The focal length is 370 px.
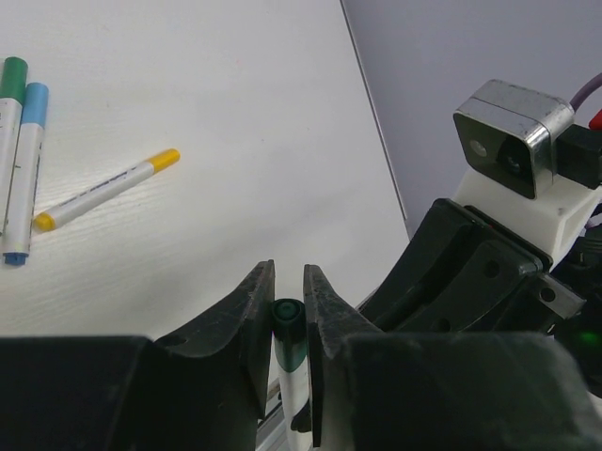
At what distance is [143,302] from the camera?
0.283 metres

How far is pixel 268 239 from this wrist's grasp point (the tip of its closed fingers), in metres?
0.247

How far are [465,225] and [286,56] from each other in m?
0.386

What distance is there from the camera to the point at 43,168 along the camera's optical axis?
0.246m

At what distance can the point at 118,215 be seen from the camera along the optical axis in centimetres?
27.9

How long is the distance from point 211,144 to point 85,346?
1.125ft

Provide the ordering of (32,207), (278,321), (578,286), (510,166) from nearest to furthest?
1. (278,321)
2. (510,166)
3. (578,286)
4. (32,207)

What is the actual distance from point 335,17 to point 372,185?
277 millimetres

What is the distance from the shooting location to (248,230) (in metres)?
0.376

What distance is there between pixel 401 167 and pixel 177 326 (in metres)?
0.529

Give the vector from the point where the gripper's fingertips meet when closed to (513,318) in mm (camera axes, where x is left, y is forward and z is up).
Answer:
(-99, 14, -23)

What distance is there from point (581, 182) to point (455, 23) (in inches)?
21.42

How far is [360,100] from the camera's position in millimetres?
603

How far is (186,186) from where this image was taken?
1.078 feet

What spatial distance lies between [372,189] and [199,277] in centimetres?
34.3

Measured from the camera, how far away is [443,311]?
0.162m

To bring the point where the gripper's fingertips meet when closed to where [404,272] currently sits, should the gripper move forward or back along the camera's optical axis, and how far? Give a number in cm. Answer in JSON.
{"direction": "forward", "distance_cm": 3.2}

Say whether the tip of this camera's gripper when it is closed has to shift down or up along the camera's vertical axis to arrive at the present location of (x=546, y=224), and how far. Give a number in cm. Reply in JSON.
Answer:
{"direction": "up", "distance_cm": 1.9}

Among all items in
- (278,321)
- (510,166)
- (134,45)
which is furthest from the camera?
(134,45)

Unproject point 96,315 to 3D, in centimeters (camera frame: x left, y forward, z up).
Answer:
(14.5, 25.6, -5.9)

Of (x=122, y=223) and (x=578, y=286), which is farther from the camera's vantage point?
(x=122, y=223)

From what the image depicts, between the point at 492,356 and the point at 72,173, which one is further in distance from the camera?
the point at 72,173

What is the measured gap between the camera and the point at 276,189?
41.5 cm

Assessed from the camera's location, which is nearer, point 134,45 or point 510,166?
point 510,166

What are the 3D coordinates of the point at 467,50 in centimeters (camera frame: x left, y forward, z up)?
(-26.1, 57.8, 28.7)

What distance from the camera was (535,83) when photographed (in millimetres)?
542

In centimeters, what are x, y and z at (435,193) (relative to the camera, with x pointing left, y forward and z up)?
(-24.2, 67.5, 6.9)
